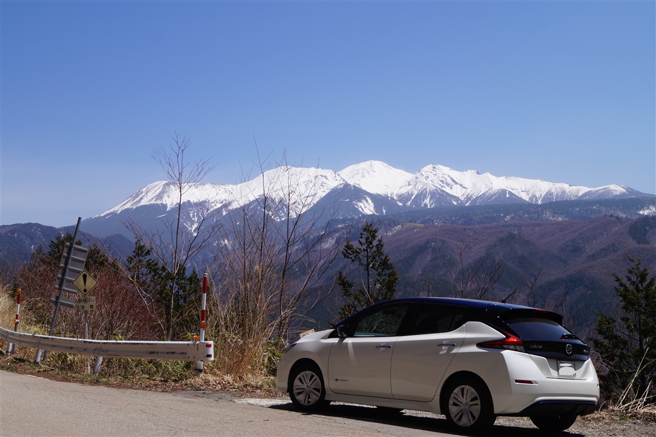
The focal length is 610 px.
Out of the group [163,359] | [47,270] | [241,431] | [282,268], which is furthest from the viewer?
[47,270]

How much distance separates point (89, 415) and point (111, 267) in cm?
1173

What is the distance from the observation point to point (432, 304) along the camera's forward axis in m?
7.61

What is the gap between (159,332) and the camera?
1694 cm

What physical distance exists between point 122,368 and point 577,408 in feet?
33.1

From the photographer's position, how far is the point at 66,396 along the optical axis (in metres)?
9.75

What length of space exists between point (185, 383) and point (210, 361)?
876mm

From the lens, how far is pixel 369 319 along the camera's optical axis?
8141 millimetres

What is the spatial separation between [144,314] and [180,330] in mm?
5491

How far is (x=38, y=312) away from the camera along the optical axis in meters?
26.4

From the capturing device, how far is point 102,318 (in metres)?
18.2

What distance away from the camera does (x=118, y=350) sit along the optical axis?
38.7 ft

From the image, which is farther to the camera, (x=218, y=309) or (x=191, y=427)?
(x=218, y=309)

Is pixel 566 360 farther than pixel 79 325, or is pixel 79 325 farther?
pixel 79 325

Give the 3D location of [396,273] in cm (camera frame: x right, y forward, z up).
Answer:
(771, 6812, -613)

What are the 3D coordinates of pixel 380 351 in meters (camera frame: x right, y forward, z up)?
(0.66, 7.65, -1.67)

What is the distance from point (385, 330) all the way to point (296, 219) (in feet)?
26.5

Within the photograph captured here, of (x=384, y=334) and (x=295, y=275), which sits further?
(x=295, y=275)

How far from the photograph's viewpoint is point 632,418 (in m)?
7.74

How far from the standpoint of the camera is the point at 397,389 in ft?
24.2

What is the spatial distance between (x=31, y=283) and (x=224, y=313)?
2431 centimetres

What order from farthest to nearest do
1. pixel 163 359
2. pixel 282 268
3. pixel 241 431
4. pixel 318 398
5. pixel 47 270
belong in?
1. pixel 47 270
2. pixel 282 268
3. pixel 163 359
4. pixel 318 398
5. pixel 241 431

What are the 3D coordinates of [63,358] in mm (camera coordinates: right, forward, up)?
(-6699, 15430, -3549)
